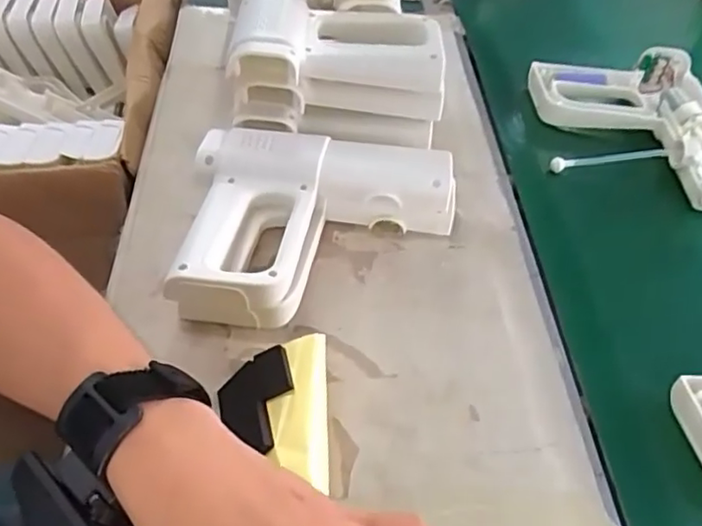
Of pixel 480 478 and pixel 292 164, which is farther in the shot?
pixel 292 164

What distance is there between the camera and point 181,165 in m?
0.559

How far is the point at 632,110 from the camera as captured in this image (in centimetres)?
66.6

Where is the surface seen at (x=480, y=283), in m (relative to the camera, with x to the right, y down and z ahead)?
(0.103, 0.017, 0.501)

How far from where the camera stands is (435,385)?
0.439m

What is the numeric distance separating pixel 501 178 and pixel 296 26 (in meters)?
0.232

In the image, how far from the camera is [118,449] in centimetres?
24.3

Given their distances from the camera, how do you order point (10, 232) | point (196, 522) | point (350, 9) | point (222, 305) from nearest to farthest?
1. point (196, 522)
2. point (10, 232)
3. point (222, 305)
4. point (350, 9)

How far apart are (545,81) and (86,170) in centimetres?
48.7

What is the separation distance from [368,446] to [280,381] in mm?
77

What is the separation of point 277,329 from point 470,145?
0.276 meters

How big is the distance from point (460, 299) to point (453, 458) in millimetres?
132

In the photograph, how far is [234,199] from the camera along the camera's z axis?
498 millimetres

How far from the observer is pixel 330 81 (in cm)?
52.3

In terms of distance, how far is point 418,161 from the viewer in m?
0.509

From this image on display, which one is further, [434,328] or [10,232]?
[434,328]

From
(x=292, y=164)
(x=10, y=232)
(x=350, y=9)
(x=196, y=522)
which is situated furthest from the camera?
(x=350, y=9)

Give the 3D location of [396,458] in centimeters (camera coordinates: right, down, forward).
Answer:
(3.0, 12.8, 40.6)

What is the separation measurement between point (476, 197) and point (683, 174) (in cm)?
21.5

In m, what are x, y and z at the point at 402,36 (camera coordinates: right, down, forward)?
(0.044, -0.193, 0.531)

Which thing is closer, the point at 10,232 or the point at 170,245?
the point at 10,232

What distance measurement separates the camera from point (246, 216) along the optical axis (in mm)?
500

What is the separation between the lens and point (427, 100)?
1.721 ft
